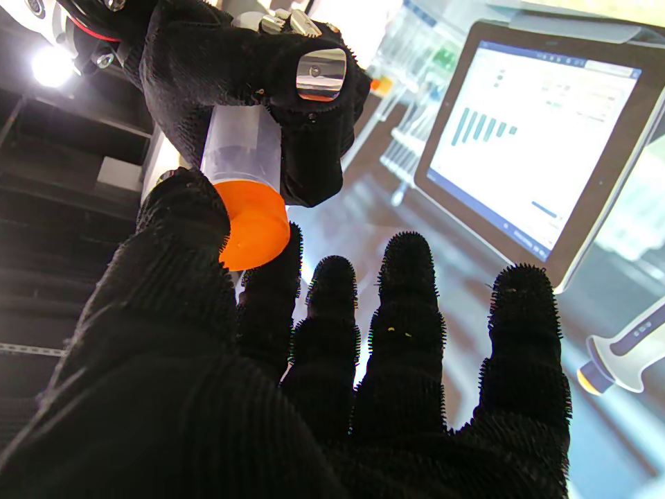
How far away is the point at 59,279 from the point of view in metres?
2.91

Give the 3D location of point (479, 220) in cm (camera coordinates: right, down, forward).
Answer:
(27.3, -5.6, 73.6)

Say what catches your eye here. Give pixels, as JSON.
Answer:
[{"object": "tube", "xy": [241, 145]}]

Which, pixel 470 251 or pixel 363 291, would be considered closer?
pixel 470 251

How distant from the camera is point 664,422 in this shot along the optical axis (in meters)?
0.48

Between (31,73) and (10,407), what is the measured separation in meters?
4.14

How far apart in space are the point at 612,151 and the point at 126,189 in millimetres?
4400

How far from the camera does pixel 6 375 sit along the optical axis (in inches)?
85.53

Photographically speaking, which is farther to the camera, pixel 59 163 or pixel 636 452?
pixel 59 163

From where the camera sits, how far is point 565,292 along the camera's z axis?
0.59 metres

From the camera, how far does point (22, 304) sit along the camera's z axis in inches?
103.13

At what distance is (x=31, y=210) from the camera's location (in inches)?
125.15

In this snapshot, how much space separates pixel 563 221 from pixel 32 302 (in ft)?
11.09

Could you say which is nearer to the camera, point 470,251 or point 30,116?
point 470,251

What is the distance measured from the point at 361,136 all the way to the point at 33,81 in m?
4.94

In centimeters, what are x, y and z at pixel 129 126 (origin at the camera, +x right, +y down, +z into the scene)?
(-246.7, -149.6, 440.5)

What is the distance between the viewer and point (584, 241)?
0.59 meters

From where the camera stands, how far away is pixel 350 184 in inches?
40.28
